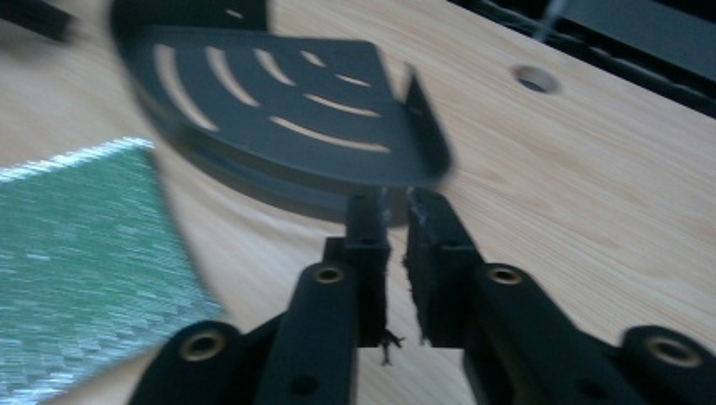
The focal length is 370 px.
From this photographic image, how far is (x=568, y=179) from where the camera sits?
0.282m

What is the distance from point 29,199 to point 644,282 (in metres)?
0.367

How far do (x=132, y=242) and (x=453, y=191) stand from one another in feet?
0.651

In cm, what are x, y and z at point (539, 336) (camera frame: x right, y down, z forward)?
(2.8, 2.0, 5.5)

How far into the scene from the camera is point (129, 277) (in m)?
0.181

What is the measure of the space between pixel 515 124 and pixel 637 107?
0.158 metres

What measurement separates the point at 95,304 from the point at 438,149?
0.691 feet

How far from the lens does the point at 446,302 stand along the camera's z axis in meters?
0.077

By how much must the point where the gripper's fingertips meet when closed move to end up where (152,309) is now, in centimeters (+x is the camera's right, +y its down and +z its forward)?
(-10.6, 4.5, 6.2)

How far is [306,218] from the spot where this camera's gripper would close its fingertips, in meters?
0.118

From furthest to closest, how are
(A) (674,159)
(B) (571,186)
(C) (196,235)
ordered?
(A) (674,159)
(B) (571,186)
(C) (196,235)

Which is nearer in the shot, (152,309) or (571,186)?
(152,309)

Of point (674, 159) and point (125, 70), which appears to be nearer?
point (125, 70)

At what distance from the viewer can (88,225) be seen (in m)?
0.195

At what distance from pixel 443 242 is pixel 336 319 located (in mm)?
29

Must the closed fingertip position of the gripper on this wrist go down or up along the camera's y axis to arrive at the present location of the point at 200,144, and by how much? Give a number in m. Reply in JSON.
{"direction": "up", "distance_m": 0.040}

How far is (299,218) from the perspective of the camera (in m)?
0.223

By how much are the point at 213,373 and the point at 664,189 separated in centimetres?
36.2

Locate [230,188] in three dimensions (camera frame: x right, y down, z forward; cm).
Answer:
(-7.9, -0.9, 22.9)

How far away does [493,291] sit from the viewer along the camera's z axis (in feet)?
0.219

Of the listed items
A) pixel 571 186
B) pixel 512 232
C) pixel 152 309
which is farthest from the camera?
pixel 571 186

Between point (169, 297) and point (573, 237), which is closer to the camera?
point (169, 297)

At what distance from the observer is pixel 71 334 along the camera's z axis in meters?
0.162

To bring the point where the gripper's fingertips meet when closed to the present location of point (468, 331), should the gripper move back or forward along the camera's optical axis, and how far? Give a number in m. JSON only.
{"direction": "back", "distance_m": 0.036}

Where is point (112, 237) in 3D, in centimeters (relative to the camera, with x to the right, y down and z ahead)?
(-12.9, 1.9, 19.3)

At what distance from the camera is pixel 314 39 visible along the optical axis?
13.66 inches

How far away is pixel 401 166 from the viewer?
262mm
